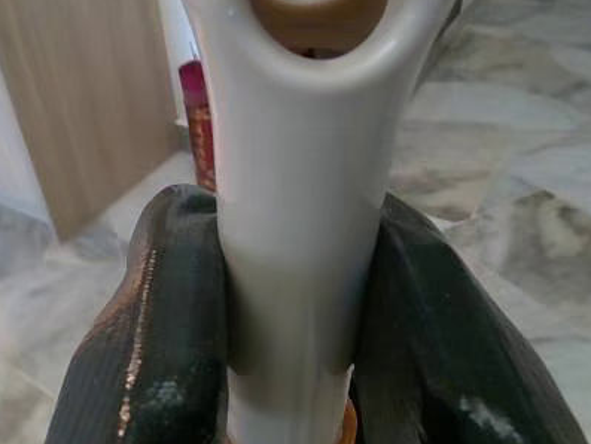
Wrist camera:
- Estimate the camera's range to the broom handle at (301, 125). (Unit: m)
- Approx. 0.061 m.
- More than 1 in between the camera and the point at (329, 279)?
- Yes.
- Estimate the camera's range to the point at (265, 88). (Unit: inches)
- Approx. 2.4 in.
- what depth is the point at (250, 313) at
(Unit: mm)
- Approx. 79 mm.
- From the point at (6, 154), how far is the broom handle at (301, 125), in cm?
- Approx. 123.4 cm.
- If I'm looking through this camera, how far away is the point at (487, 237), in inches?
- Approx. 48.2 in.
